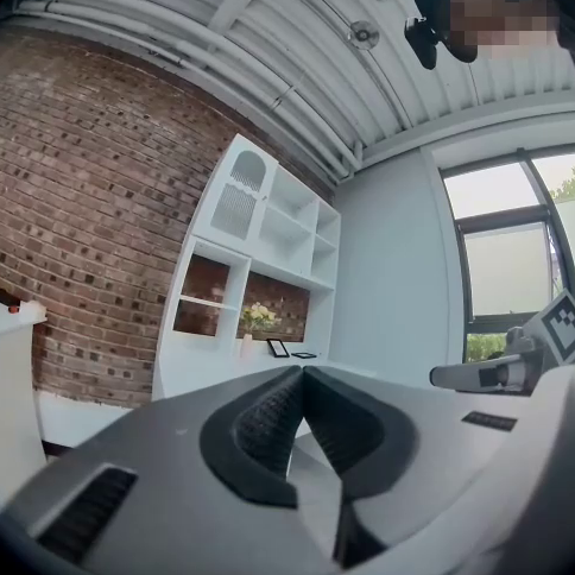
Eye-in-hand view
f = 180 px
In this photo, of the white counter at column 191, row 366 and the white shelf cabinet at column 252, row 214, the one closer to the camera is the white counter.
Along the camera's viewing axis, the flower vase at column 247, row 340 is 900 mm out.
